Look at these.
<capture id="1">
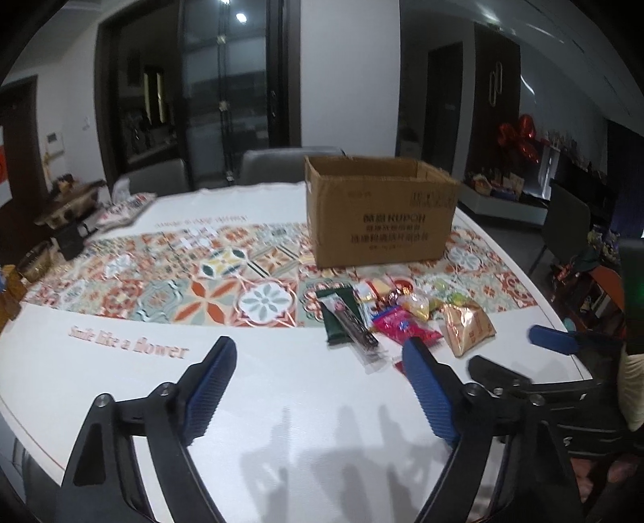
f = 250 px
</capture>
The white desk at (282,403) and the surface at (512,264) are 506 mm apart.
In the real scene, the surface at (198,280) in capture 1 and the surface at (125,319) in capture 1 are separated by 142 mm, point to point.
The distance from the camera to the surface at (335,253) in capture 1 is 375 mm.
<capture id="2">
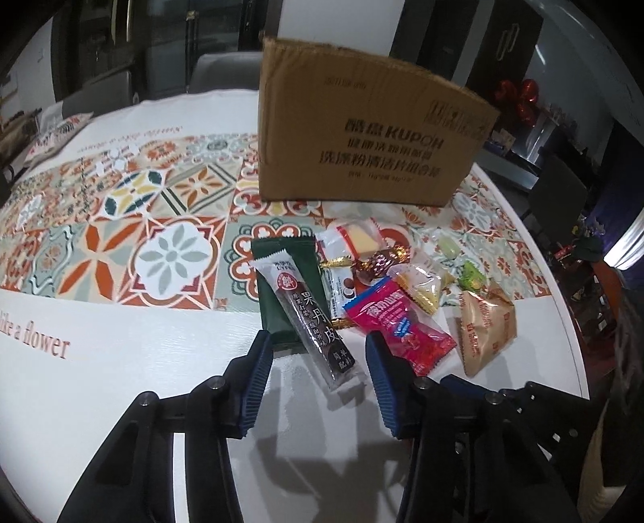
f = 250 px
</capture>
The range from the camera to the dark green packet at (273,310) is 160 mm.
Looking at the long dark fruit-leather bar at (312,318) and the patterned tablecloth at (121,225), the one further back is the patterned tablecloth.
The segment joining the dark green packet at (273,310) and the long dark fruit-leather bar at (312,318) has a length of 31 mm.
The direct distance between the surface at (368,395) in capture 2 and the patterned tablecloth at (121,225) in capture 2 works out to 271 mm.
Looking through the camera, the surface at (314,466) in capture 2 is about 116 mm away.
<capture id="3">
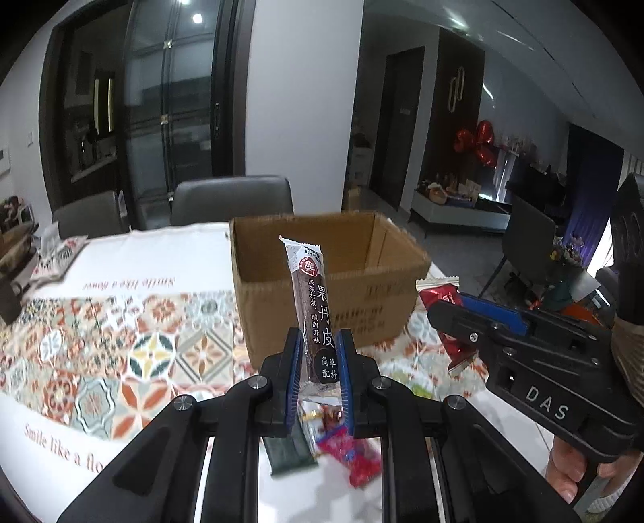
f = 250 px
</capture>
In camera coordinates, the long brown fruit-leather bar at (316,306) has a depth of 128 mm.
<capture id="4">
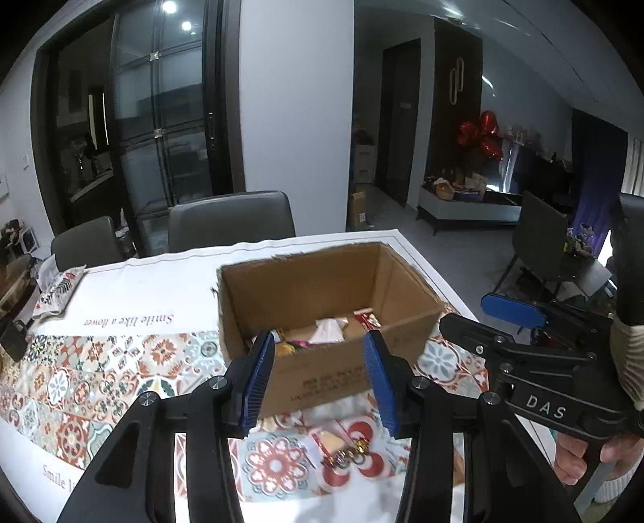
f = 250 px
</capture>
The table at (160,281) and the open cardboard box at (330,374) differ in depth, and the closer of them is the open cardboard box.
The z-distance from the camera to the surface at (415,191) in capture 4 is 2480 mm.
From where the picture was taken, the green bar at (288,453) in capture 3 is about 214 mm away.
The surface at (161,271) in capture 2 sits 173 mm from the camera.
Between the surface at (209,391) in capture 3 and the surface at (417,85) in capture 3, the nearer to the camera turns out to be the surface at (209,391) in capture 3.
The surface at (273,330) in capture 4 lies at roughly 377 mm from the camera.
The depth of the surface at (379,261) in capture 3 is 402 mm.
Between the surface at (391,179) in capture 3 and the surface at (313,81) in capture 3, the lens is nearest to the surface at (313,81) in capture 3.
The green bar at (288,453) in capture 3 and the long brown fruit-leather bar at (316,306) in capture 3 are 199 mm apart.
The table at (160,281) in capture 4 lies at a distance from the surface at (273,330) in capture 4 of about 335 mm.
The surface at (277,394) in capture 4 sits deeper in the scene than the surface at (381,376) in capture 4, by 152 mm.
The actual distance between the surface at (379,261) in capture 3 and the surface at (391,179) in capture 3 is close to 2985 mm.
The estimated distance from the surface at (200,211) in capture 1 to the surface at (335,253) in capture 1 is 439 mm.
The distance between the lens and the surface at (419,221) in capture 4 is 2464 mm.
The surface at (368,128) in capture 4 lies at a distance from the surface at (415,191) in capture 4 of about 1445 mm.
